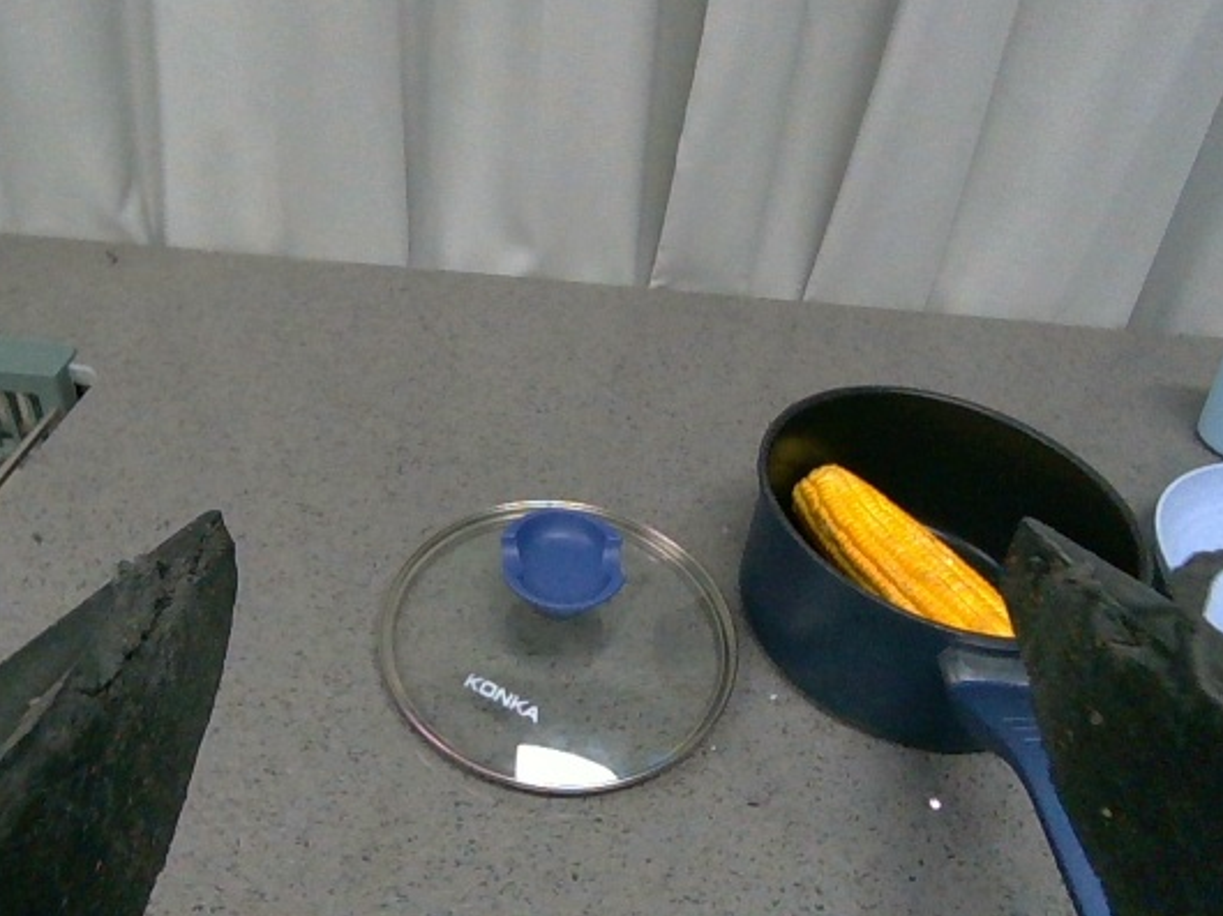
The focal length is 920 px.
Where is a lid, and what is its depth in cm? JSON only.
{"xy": [557, 642], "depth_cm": 44.0}
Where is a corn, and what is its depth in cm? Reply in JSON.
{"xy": [859, 527], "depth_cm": 43.3}
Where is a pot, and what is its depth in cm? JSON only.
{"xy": [914, 681], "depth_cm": 37.5}
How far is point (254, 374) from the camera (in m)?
0.616
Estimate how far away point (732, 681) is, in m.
0.423
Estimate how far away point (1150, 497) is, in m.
0.564
